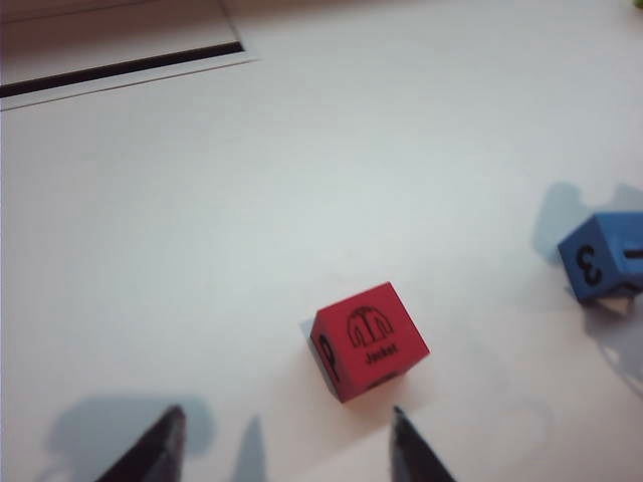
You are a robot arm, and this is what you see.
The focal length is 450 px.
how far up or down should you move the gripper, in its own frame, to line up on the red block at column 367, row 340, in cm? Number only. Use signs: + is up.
-10.1
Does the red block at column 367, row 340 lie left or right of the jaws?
right
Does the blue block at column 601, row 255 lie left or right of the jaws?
right
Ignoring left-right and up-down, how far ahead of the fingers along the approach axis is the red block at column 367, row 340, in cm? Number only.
14.2
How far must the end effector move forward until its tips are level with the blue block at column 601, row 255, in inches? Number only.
8.8
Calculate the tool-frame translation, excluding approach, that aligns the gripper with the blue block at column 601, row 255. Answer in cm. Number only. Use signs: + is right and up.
(20.4, -9.0)
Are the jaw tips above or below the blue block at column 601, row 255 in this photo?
below
